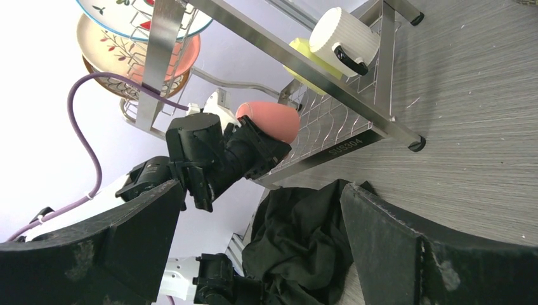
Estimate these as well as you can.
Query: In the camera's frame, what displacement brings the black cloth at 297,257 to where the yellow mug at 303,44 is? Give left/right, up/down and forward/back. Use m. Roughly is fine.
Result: 0.03 m to the right / 0.36 m up / 0.13 m forward.
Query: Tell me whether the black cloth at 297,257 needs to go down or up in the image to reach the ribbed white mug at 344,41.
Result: Up.
